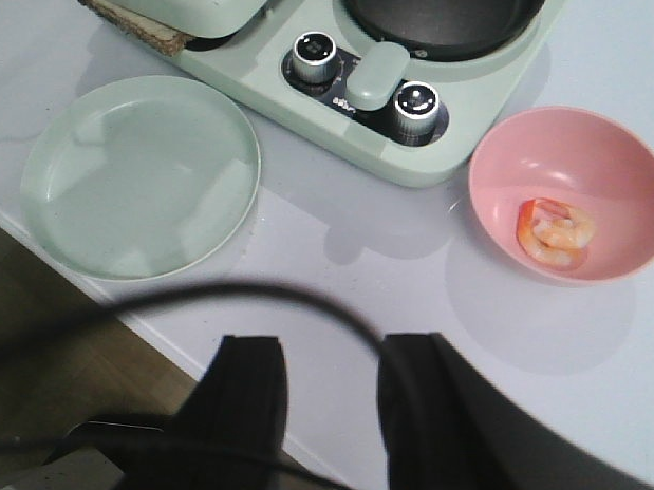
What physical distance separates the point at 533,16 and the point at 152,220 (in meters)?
0.33

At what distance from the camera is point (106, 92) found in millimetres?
436

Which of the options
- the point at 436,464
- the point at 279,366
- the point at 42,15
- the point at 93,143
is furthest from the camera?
the point at 42,15

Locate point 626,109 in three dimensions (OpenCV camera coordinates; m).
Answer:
(0.256, -0.116, 0.449)

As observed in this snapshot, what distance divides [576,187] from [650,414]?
0.17 m

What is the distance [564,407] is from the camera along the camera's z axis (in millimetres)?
357

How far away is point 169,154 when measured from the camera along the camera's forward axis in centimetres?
42.9

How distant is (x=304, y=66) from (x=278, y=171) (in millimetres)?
91

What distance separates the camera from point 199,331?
37.7cm

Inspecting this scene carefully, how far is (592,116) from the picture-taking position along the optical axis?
0.38 m

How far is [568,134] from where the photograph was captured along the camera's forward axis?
0.39 metres

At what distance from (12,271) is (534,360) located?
1259mm

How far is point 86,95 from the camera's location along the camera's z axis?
431 mm

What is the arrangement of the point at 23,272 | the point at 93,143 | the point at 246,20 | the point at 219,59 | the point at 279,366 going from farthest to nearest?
the point at 23,272 > the point at 93,143 > the point at 219,59 > the point at 246,20 > the point at 279,366

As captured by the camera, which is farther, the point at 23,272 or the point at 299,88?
the point at 23,272

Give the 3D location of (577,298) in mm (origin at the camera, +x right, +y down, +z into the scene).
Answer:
(183, 39, 387)

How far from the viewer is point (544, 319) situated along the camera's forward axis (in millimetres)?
381

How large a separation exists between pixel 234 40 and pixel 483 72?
19.3cm

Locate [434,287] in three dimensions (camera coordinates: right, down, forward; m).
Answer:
(0.080, 0.032, 0.390)

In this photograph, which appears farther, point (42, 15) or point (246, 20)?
point (42, 15)

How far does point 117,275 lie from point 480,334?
269 mm

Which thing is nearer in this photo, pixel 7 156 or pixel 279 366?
pixel 279 366

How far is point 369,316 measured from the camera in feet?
1.25
